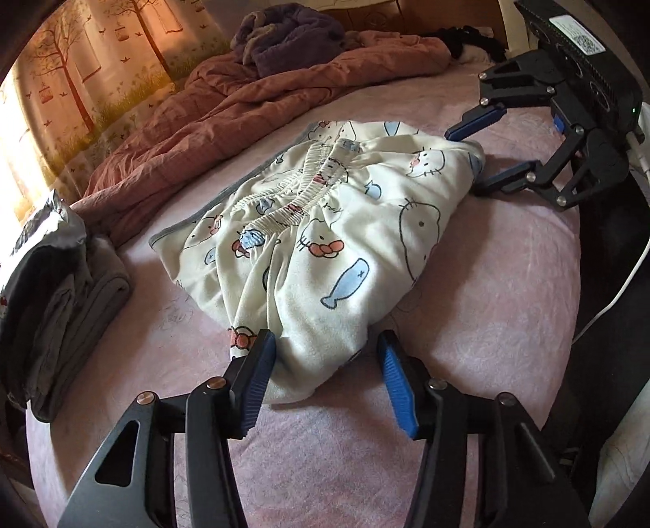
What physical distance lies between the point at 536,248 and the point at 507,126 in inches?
8.16

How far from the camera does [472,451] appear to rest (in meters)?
0.069

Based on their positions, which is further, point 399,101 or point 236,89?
point 236,89

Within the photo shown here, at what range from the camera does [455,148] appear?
15.4 cm

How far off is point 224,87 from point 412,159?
82.6cm

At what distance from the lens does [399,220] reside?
4.64 inches

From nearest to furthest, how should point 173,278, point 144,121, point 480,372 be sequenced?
point 480,372 < point 173,278 < point 144,121

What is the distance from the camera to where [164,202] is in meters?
0.391

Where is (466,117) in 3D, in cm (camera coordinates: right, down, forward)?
(11.6, -12.6, 15.0)

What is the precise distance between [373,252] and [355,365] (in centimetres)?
5.4

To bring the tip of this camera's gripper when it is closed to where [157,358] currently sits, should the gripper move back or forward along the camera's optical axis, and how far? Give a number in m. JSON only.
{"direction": "forward", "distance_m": 0.023}

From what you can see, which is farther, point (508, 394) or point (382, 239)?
point (382, 239)

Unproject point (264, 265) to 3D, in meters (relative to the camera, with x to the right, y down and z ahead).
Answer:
(-0.033, -0.003, 0.135)

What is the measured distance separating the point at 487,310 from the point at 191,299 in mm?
208

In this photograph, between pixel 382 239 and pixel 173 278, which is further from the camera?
pixel 173 278

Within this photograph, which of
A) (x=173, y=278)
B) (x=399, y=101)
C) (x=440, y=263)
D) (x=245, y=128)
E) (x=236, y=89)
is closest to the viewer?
(x=440, y=263)

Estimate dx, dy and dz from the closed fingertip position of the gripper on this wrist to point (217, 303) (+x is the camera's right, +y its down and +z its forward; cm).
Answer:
(-6.8, -1.4, 2.0)

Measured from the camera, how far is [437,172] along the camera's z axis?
140 mm

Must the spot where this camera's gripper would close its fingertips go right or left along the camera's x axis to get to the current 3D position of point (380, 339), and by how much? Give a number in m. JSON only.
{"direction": "right", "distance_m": 0.026}

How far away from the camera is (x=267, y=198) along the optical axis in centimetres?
19.5

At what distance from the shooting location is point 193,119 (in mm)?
595

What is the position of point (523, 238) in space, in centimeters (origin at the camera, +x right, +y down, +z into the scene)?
(12.6, -2.1, 12.0)

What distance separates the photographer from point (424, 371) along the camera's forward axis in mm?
83

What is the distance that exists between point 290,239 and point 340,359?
7.5cm

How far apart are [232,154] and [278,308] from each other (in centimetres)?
41.6

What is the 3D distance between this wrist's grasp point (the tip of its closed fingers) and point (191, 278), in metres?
0.117

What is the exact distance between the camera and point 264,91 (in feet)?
1.499
